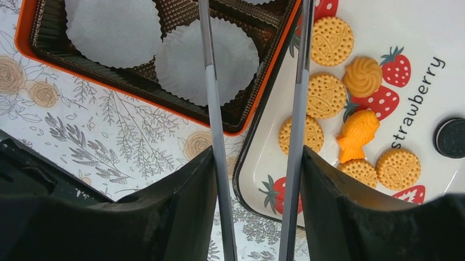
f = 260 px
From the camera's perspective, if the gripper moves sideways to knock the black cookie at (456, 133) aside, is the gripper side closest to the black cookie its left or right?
right

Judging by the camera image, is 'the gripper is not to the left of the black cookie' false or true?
false

